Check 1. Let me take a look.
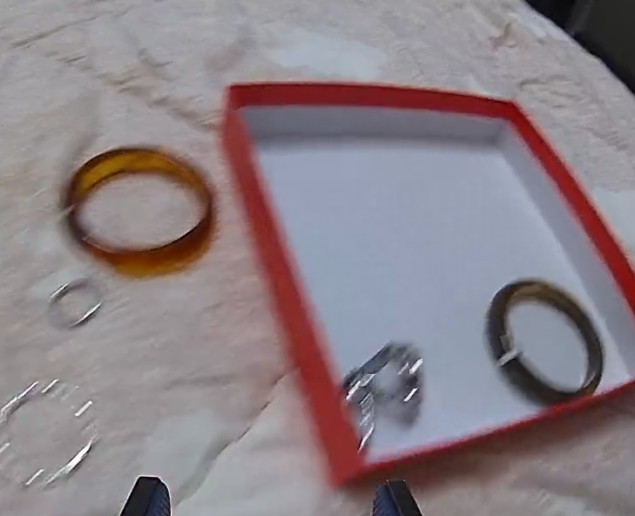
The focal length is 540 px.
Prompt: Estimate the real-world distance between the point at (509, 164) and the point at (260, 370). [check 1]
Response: approx. 9.4 inches

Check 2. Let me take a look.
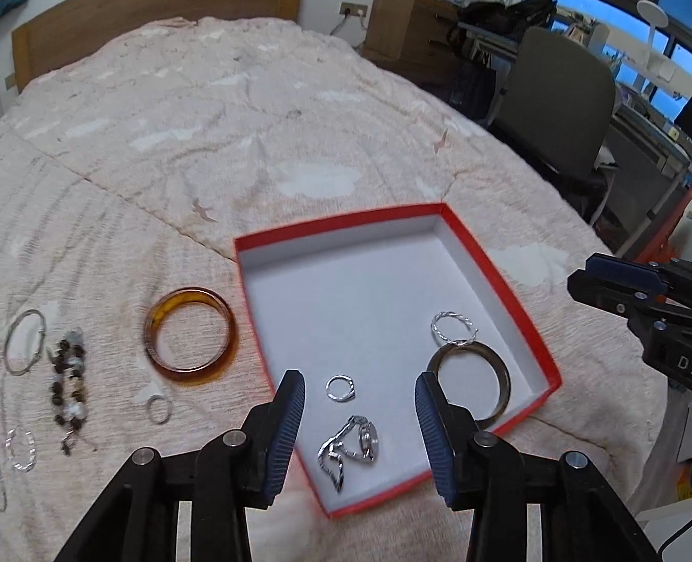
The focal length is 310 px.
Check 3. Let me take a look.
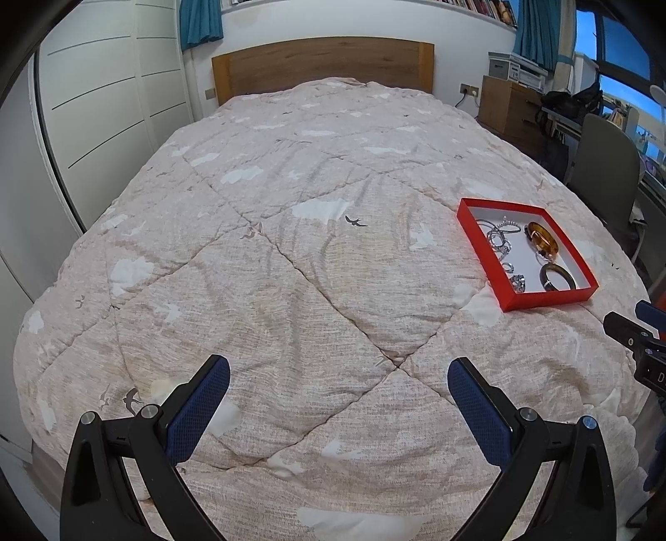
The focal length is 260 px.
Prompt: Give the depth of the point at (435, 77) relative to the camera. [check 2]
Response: approx. 56.4 inches

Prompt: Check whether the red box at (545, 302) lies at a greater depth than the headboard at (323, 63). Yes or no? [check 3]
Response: no

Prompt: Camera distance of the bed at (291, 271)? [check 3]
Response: approx. 12.4 inches

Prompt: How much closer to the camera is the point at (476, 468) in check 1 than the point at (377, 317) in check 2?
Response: 1.9 inches

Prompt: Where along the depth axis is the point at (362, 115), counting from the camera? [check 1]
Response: approx. 12.4 inches

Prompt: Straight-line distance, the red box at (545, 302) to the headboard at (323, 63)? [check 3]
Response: approx. 72.2 inches

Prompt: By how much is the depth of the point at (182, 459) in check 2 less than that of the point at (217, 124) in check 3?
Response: 33.5 inches

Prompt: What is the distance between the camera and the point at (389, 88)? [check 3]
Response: approx. 45.3 inches

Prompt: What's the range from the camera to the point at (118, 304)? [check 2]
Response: approx. 8.3 inches

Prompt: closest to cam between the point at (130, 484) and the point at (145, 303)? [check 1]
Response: the point at (130, 484)

